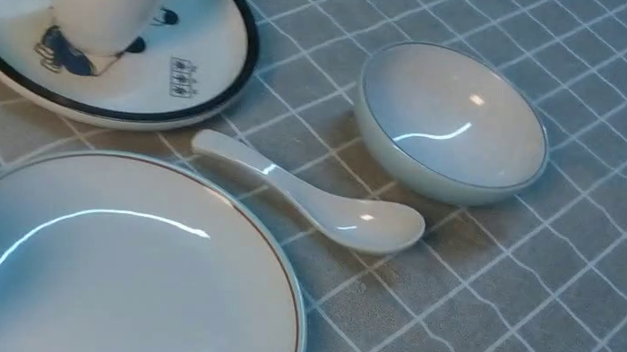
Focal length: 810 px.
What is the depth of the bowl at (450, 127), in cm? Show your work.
Real size ≈ 13.3 cm
Edges: (360, 82), (541, 173)
Size in pixels = √((541 − 360)² + (173 − 82)²) = 203 px
Distance = focal length × real size ÷ size in pixels = 810 × 13.3 ÷ 203 = 53.1 cm
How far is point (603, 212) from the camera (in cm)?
55.7
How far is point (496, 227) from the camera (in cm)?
51.9
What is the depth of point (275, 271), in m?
0.426
